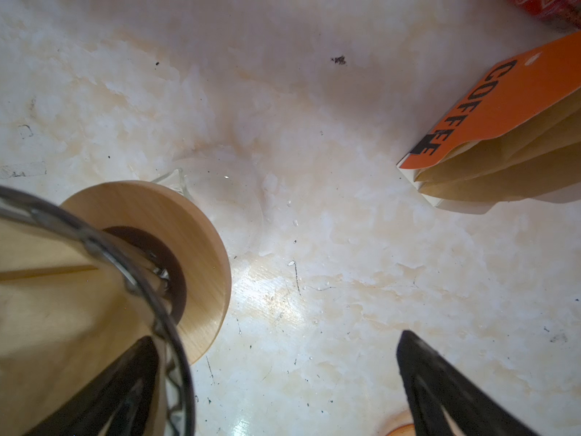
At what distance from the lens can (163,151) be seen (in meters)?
0.23

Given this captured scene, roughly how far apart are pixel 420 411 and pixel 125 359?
0.10 metres

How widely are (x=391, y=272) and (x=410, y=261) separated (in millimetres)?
21

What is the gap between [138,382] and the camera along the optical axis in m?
0.08

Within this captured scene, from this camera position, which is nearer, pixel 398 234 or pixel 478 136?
pixel 478 136

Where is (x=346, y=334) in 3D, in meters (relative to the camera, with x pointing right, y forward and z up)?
(0.058, 0.264, -0.113)

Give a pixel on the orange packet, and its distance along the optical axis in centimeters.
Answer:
(526, 102), 14.7 centimeters

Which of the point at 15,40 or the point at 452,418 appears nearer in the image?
the point at 452,418

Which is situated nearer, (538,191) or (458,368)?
(538,191)

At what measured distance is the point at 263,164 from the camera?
228 mm

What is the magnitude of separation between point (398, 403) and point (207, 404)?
0.21m

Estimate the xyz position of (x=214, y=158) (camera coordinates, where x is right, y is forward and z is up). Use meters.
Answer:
(-0.073, 0.227, 0.053)

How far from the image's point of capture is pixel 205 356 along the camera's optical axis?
0.880ft

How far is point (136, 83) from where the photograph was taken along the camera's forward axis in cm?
21.2

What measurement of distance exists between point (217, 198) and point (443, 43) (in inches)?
9.35

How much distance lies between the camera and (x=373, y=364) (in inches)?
10.65

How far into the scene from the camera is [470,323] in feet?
0.86

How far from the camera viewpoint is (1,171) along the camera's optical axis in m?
0.23
